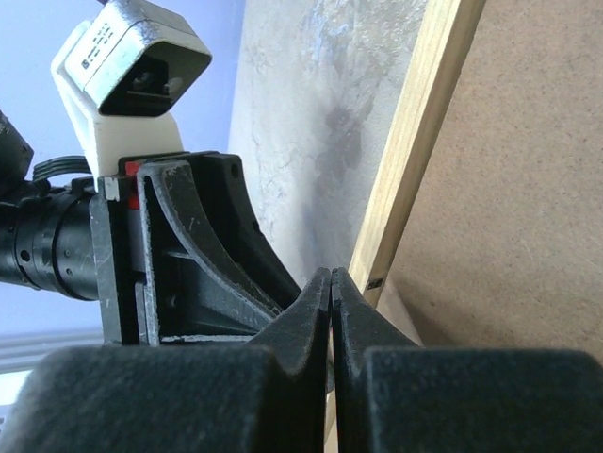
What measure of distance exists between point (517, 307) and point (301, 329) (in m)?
0.056

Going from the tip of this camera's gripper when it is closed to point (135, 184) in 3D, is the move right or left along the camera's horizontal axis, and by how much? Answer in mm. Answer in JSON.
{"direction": "left", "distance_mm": 80}

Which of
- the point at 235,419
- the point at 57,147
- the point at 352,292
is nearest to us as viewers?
the point at 235,419

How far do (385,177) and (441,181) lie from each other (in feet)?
0.072

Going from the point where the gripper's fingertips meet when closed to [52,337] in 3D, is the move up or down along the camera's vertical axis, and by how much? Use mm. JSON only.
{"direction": "down", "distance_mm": 180}

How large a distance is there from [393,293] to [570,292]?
7.4cm

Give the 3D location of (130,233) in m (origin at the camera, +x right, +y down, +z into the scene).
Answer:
(-0.072, 0.003, 0.180)

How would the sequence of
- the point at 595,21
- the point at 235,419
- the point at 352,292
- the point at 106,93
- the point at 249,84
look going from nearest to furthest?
the point at 235,419, the point at 595,21, the point at 352,292, the point at 106,93, the point at 249,84

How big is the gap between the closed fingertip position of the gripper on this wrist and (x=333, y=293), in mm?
35

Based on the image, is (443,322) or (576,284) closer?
(576,284)

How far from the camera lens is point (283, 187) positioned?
30.5 cm

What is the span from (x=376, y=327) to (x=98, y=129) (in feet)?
0.470

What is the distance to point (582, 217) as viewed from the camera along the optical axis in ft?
0.269

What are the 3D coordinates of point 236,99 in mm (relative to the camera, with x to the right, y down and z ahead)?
(-71, -142, 468)

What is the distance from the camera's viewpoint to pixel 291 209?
286 mm

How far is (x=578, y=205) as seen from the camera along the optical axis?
0.083 metres

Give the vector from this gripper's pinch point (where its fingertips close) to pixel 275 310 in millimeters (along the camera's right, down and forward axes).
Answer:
(-22, 20, 34)

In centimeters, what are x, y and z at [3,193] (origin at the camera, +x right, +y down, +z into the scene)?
(-13.9, -1.5, 20.2)

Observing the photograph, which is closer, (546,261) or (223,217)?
(546,261)

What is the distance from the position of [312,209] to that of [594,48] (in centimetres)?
17.8

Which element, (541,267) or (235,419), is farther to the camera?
(541,267)

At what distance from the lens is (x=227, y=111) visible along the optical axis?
515 millimetres

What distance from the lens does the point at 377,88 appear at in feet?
0.571

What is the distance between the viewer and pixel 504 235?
4.04 inches

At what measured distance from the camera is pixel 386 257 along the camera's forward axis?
150 mm

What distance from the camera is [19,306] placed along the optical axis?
694 mm

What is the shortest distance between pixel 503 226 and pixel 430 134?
0.134 ft
